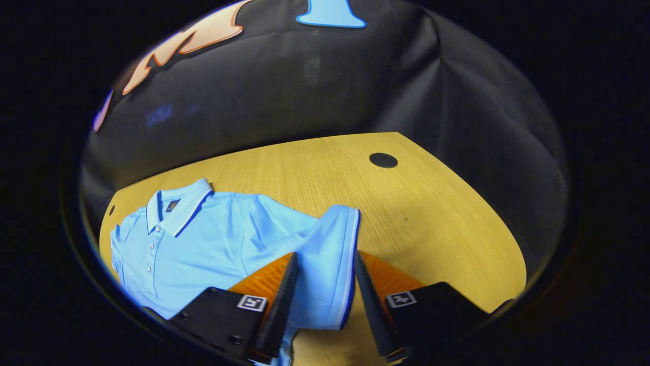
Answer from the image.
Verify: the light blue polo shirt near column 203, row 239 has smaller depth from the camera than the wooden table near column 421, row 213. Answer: Yes.
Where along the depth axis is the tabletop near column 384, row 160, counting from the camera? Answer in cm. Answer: 28.3 centimetres.
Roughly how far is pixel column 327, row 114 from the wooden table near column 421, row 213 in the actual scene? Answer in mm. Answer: 313 millimetres.
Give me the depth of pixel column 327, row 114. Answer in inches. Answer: 13.9 inches.
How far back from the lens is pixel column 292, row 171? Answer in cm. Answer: 26.0 centimetres.
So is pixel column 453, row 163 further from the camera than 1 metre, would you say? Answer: No.
